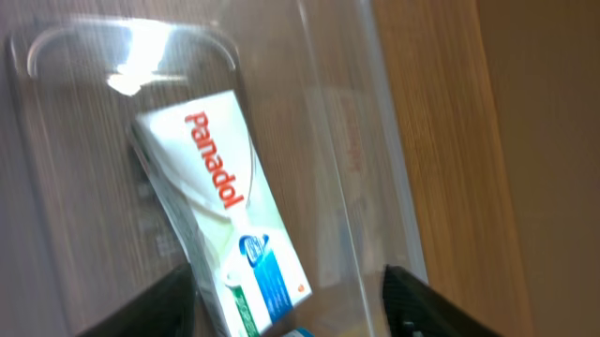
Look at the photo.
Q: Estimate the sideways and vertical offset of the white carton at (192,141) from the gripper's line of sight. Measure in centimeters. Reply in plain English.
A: Adjust 5.1 cm to the left and 2.2 cm up.
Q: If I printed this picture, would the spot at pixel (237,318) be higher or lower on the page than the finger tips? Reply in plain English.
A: In the picture, the spot at pixel (237,318) appears lower than the finger tips.
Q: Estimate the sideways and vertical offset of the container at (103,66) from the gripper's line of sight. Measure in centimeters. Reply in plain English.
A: Adjust 10.0 cm to the left and 5.4 cm up.
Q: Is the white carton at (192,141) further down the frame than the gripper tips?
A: No.
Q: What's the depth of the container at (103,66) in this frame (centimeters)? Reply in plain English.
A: Maybe 15.5 cm.
